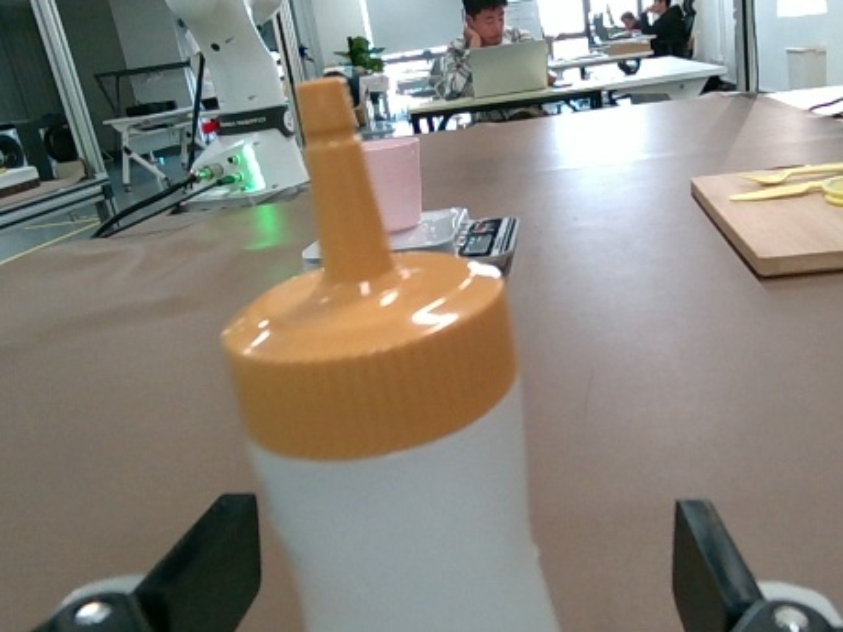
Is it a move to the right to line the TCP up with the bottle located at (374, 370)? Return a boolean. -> false
